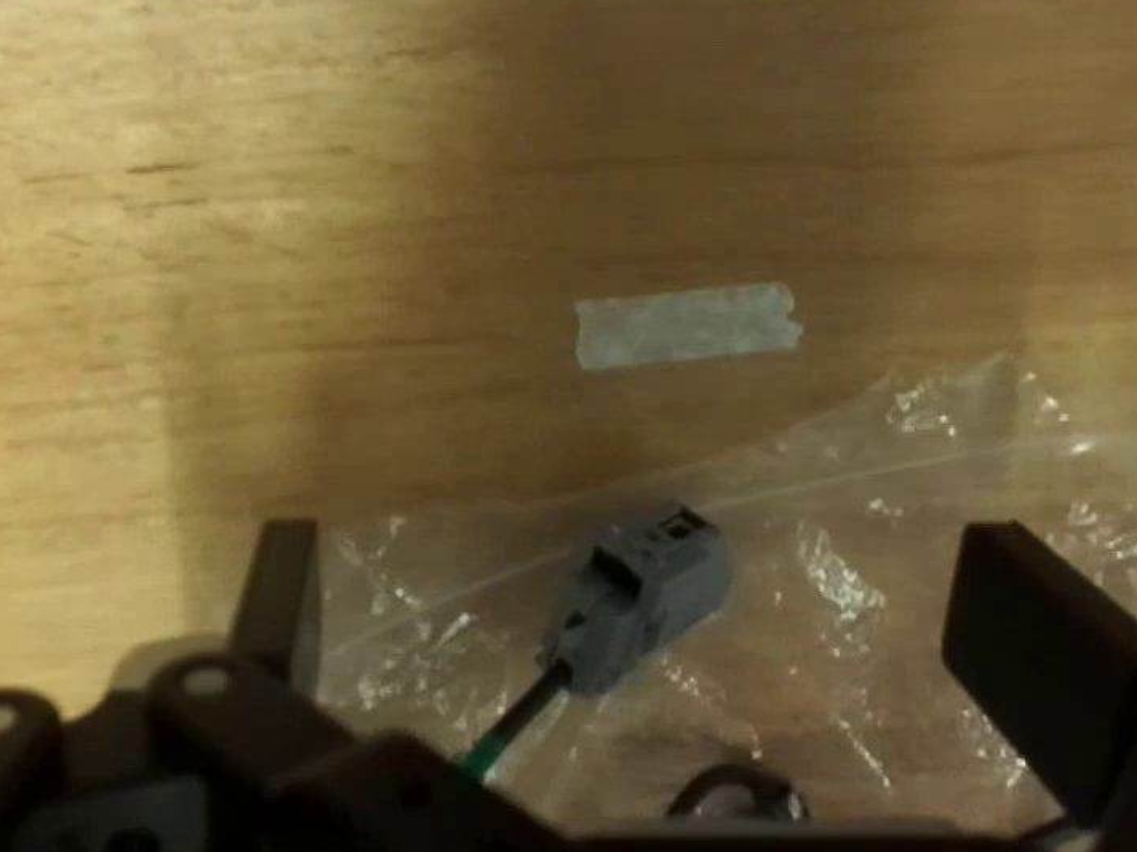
Q1. From the image, estimate how long the boxy gray plug really is. Answer in a sentence.
A1. The physical length of the boxy gray plug comes to roughly 0.041 metres.

Q2. How wide is the boxy gray plug, so I know how far to open the claw? Answer in a sentence.
A2. Measured across, the boxy gray plug comes to 0.022 metres.

